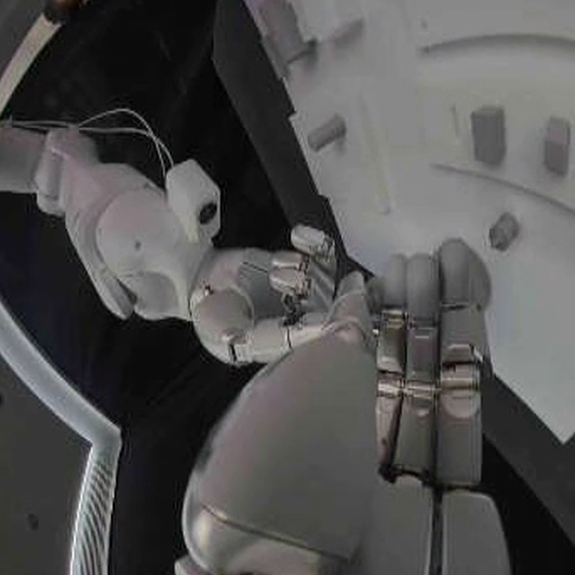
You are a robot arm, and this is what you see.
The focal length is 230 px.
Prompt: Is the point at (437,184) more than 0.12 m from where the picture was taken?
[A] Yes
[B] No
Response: A

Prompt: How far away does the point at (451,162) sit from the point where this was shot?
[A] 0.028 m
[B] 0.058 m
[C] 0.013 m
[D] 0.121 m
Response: D

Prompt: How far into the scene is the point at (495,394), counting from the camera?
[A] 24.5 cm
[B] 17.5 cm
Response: B

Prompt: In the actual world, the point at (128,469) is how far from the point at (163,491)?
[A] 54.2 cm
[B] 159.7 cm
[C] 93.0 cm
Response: A

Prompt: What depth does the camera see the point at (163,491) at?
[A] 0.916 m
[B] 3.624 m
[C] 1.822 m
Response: A

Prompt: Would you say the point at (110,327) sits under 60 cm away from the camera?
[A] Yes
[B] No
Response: B

